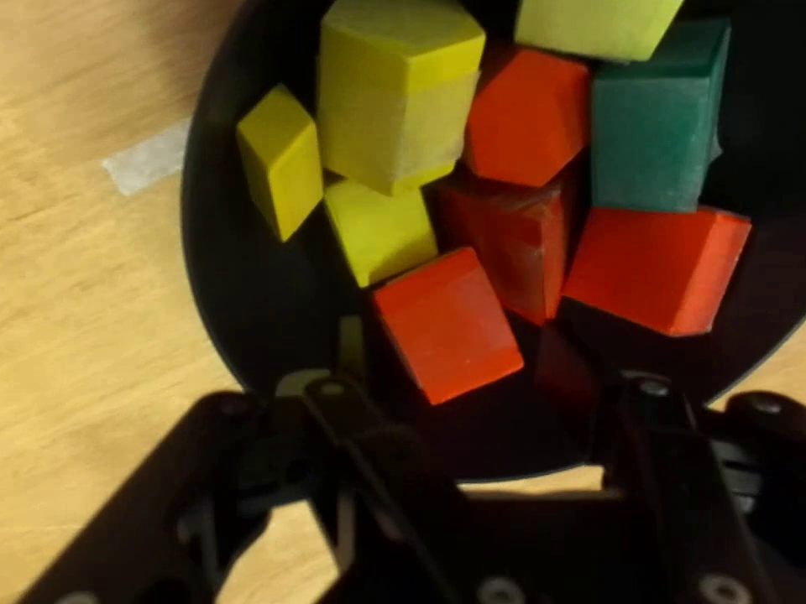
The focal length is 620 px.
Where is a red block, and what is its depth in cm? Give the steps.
Location: (451, 327)
Endpoints: (418, 267), (476, 389)
Span in the image = √((476 - 418)² + (389 - 267)²) = 135 px
Real span ≈ 4.3 cm
Depth = focal length · real span / span in the image = 620 · 4.3 / 135 = 19.7 cm
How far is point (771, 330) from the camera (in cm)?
17.3
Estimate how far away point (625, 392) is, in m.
0.12
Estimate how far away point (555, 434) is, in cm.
20.5
